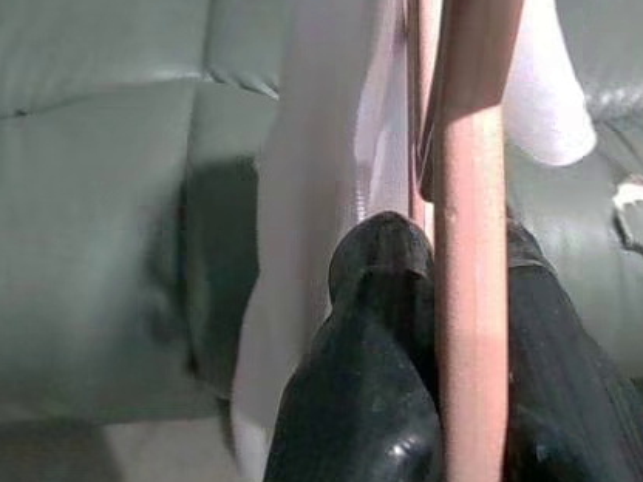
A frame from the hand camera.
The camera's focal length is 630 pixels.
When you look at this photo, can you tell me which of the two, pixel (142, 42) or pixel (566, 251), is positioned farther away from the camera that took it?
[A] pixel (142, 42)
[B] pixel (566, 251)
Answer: [A]
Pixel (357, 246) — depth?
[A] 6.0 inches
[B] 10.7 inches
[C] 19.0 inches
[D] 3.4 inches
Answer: [D]
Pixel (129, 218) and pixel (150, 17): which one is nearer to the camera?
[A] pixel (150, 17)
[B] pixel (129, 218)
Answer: [B]
